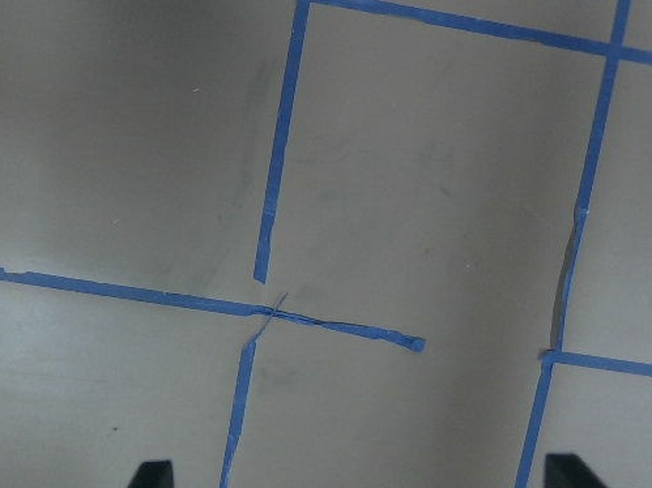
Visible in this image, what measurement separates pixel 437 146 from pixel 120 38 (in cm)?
24.7

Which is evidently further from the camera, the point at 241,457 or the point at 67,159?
the point at 241,457

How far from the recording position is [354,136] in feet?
1.510

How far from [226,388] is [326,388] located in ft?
0.257

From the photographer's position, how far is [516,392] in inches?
19.45

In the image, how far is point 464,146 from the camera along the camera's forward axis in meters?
0.467

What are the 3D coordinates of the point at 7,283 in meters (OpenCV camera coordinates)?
(-0.241, 0.030, 0.453)

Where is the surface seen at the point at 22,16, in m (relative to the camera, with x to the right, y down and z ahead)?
(-0.217, -0.164, 0.431)

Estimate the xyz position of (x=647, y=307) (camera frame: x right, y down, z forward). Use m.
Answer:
(0.258, 0.051, 0.494)

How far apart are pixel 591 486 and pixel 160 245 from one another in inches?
15.00

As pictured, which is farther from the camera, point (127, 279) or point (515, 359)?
point (515, 359)

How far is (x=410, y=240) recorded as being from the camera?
473mm

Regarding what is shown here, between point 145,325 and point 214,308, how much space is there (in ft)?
0.180

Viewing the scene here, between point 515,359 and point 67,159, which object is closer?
point 67,159

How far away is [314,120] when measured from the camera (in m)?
0.456

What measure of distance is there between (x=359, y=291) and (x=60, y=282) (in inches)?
9.00

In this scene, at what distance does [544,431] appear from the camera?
50.0 centimetres

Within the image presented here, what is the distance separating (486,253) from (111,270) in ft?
0.949

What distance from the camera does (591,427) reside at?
0.503 m

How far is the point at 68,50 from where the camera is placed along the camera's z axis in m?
0.437

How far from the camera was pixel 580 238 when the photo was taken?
0.483 metres
